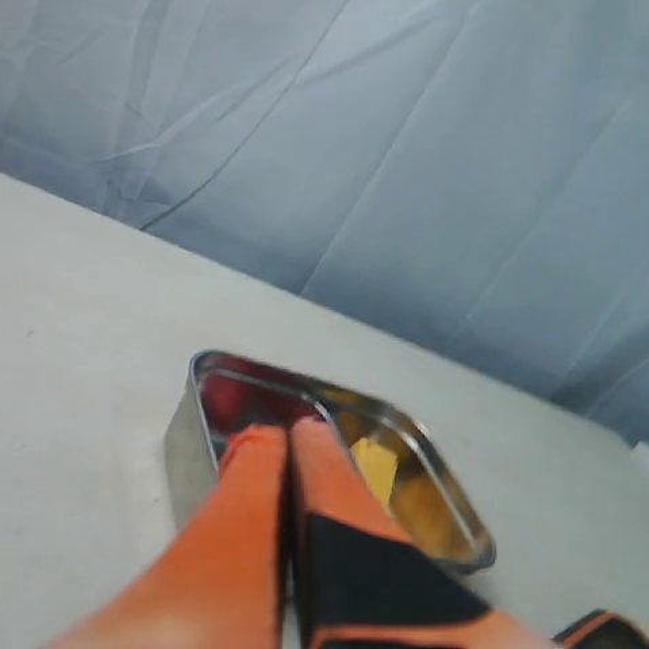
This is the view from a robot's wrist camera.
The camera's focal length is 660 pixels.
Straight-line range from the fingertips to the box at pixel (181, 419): 316 mm.
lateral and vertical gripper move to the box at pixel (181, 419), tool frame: 65 mm to the left, 152 mm down.
